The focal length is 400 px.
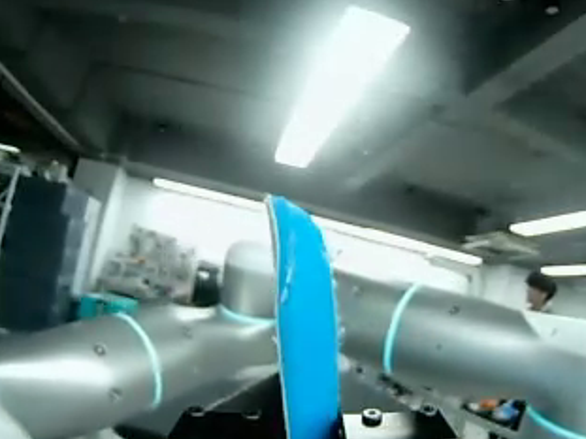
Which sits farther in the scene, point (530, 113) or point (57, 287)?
point (530, 113)

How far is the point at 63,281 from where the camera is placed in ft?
5.214

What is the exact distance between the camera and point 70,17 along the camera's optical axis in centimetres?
282.9

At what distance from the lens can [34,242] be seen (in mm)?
1540

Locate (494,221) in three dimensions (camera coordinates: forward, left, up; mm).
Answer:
(4560, -2526, -10)

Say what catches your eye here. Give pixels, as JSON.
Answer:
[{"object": "insole", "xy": [300, 394]}]

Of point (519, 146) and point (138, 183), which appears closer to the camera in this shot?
point (519, 146)

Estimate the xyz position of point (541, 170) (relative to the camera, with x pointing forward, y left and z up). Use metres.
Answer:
(3.144, -2.281, 0.471)

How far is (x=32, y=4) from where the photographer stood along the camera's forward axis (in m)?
2.494

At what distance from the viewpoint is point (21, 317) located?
1467 mm

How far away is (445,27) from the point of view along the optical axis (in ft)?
7.134

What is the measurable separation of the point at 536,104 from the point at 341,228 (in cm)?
279.9

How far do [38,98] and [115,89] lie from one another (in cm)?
91.4

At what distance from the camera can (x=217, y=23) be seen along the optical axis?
2.602m

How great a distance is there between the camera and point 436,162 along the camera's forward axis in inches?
146.63

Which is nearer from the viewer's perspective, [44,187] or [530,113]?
[44,187]

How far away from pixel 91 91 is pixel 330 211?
316.4 centimetres

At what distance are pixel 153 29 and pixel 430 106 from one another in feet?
7.516
